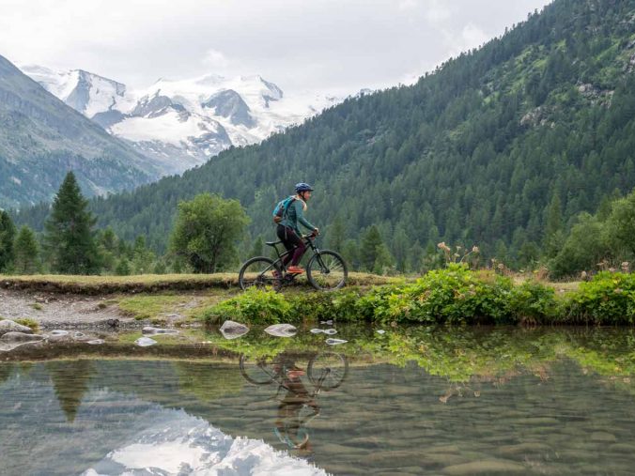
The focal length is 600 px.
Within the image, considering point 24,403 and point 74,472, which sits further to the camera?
point 24,403

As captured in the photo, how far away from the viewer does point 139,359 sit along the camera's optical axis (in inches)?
427

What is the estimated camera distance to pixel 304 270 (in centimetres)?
1925

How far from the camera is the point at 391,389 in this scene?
307 inches

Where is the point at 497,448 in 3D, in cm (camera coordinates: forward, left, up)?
(521, -155, -181)

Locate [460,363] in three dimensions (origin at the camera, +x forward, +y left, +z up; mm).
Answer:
(9753, -2313, -2034)

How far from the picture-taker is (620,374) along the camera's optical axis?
337 inches

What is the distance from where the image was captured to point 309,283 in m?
19.6

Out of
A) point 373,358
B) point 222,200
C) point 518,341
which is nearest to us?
point 373,358

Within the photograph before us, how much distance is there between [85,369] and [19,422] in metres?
3.45

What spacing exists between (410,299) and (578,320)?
4.48 meters

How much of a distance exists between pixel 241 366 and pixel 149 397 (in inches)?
101

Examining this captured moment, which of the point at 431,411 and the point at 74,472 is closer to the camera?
the point at 74,472

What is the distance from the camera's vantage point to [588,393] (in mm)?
7238

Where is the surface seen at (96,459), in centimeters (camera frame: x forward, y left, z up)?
(516, 190, -190)

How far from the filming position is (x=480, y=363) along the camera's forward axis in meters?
9.69

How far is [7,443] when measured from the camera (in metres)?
5.55

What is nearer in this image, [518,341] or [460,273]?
[518,341]

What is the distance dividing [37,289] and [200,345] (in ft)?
34.7

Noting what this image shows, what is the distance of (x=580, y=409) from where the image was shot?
21.2ft

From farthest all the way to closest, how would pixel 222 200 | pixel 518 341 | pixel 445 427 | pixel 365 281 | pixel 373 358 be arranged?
pixel 222 200
pixel 365 281
pixel 518 341
pixel 373 358
pixel 445 427

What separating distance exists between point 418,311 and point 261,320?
447 cm

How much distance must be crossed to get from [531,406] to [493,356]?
13.1 ft
